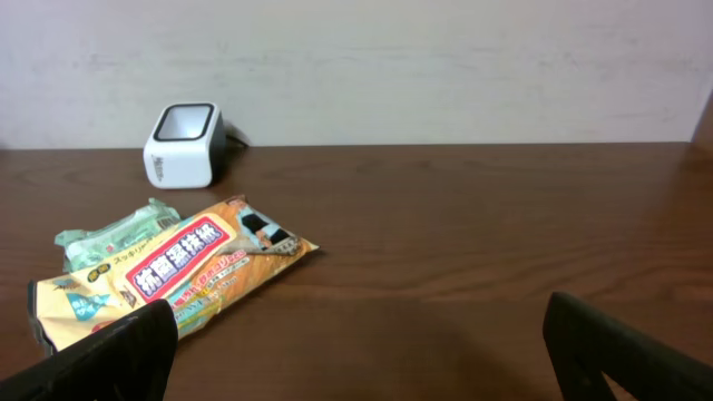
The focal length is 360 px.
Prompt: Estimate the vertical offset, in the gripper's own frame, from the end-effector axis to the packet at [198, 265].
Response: Down: 10.3 cm

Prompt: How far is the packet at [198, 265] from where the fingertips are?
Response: Approximately 24.1 cm

